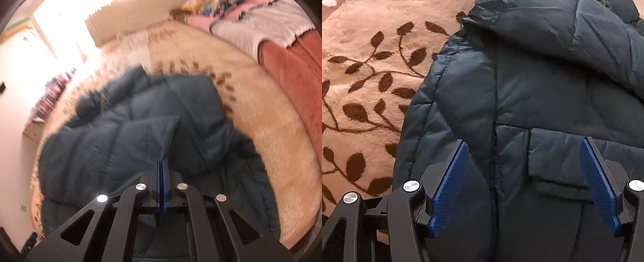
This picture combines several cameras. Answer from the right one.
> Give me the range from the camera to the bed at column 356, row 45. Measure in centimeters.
Somewhere near 22.0 centimeters.
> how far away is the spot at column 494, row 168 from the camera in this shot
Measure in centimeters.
The spot at column 494, row 168 sits about 17.5 centimeters away.
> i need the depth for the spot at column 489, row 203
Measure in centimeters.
Approximately 16.5 centimeters.
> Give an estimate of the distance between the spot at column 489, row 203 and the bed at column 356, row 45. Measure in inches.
They're about 8.8 inches apart.
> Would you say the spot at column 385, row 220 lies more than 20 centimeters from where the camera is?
No
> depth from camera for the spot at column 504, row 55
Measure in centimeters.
Roughly 21.6 centimeters.
